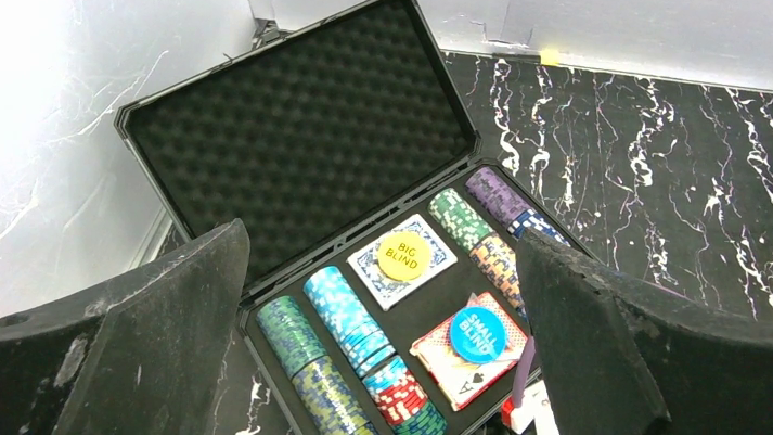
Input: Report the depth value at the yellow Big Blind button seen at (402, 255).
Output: Its depth is about 45.4 centimetres.
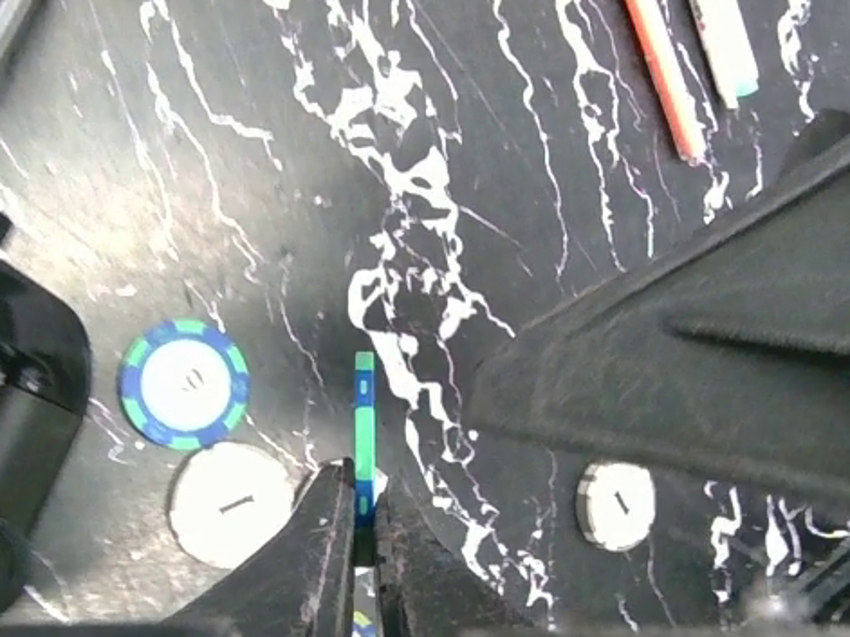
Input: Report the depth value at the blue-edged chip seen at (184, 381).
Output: Its depth is about 23.9 centimetres.
